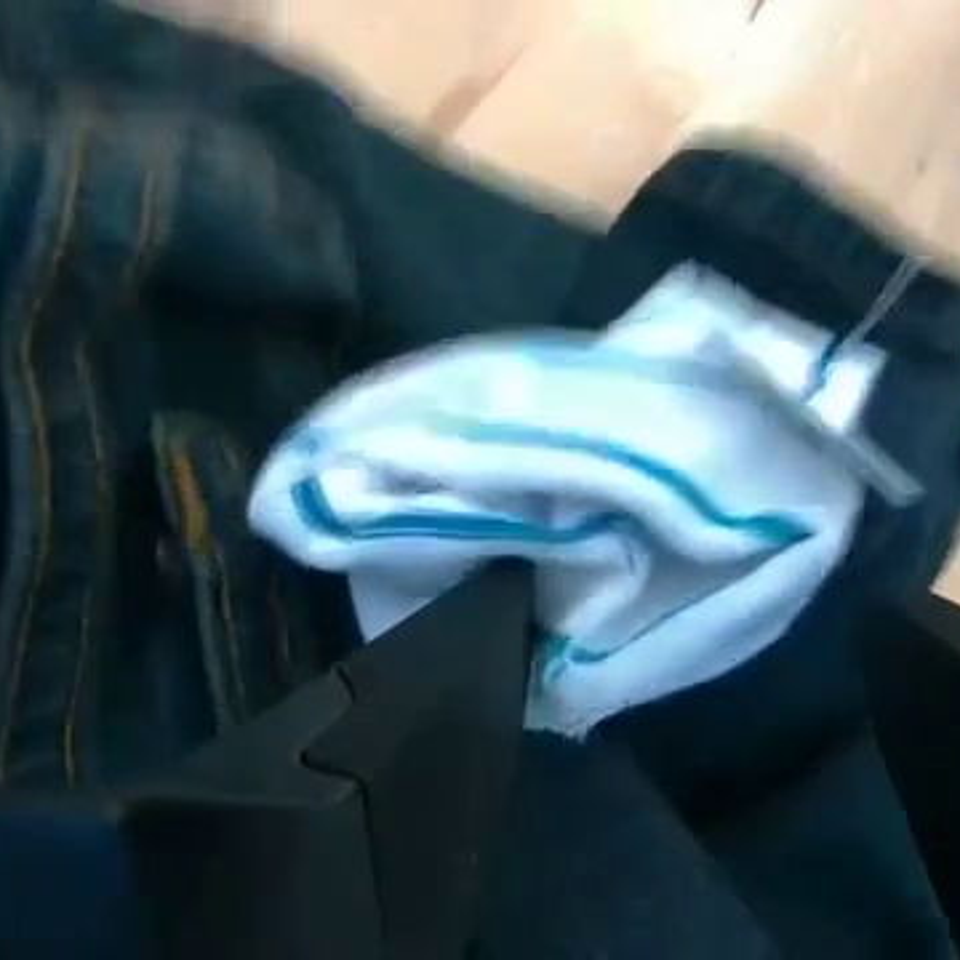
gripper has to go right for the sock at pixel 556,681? No.
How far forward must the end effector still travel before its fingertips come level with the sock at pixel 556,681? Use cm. 1.0 cm.
